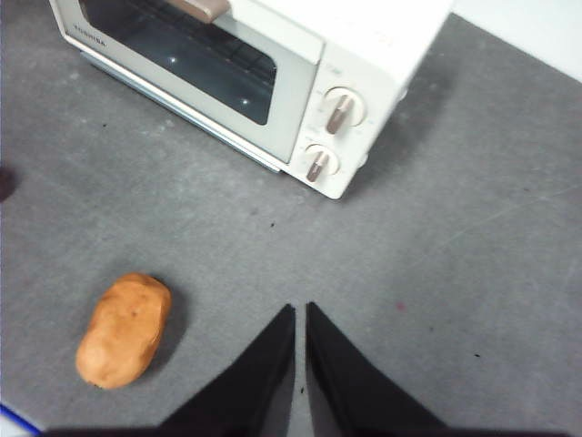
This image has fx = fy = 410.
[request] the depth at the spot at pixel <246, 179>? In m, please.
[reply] It's 0.46 m away.
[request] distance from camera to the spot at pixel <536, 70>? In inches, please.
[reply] The depth is 26 in.
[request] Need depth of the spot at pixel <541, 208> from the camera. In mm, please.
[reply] Depth: 537 mm.
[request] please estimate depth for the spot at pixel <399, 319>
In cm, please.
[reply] 43 cm from the camera.
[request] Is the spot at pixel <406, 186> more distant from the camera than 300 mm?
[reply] Yes
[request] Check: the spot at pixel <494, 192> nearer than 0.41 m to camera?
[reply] No
